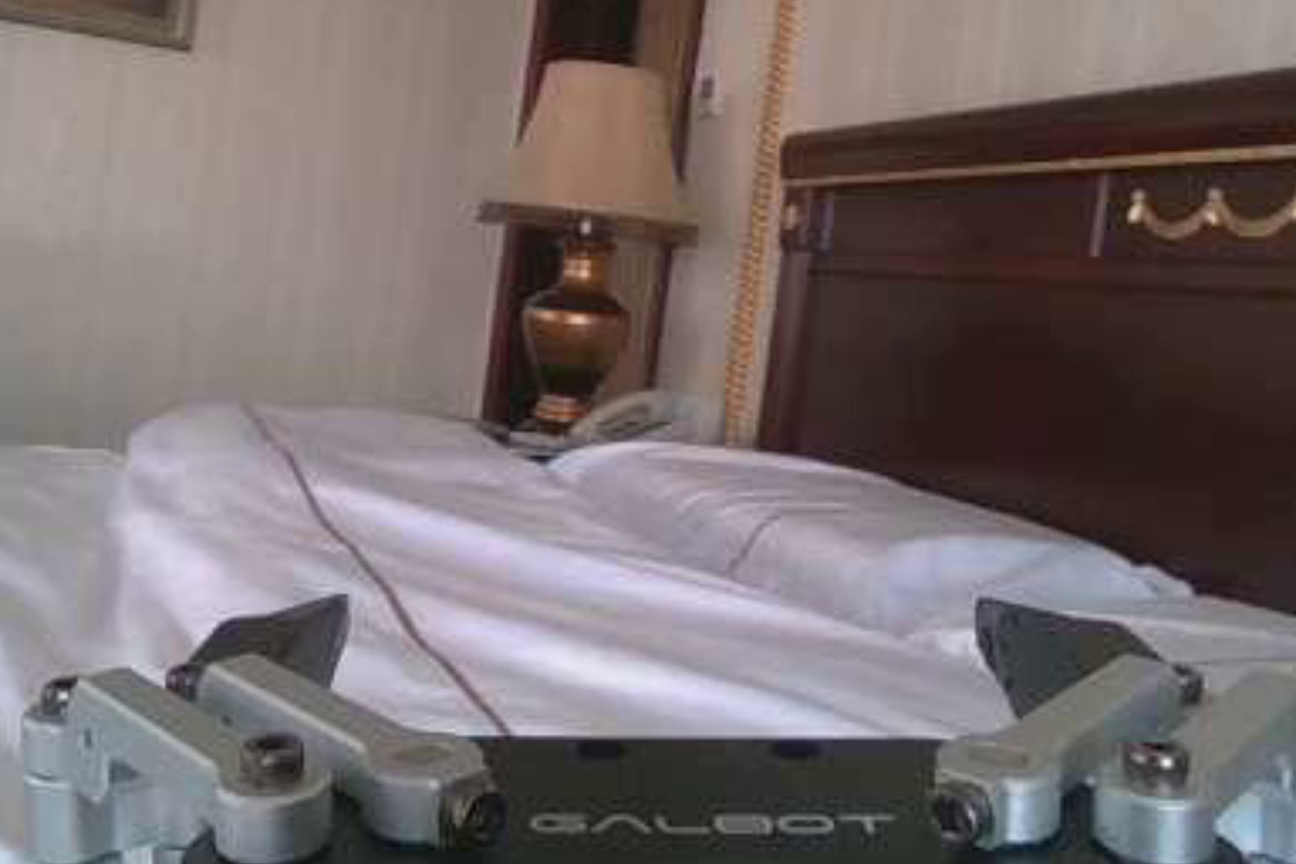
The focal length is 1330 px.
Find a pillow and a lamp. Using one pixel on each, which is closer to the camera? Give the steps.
Pillow: pixel (882, 555), depth ≈ 129.9 cm
Lamp: pixel (592, 173), depth ≈ 245.5 cm
Depths: 129.9 < 245.5
Closer to the camera: pillow
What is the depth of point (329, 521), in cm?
102.5
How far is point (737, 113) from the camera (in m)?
2.538
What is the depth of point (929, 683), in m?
0.748
